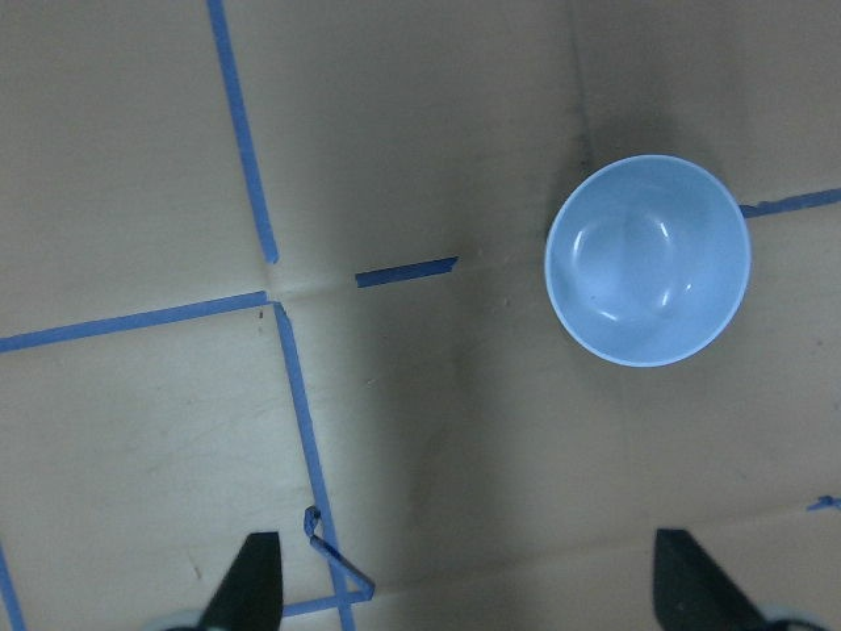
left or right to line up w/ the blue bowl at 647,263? right
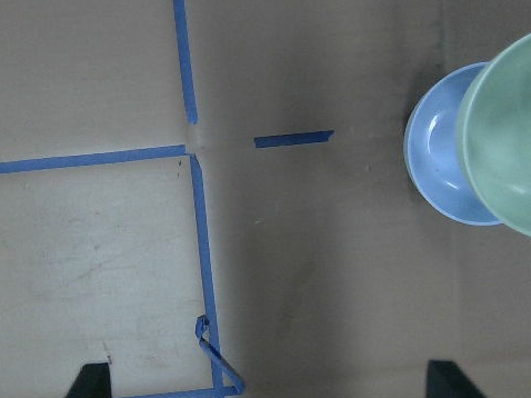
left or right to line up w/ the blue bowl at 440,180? right
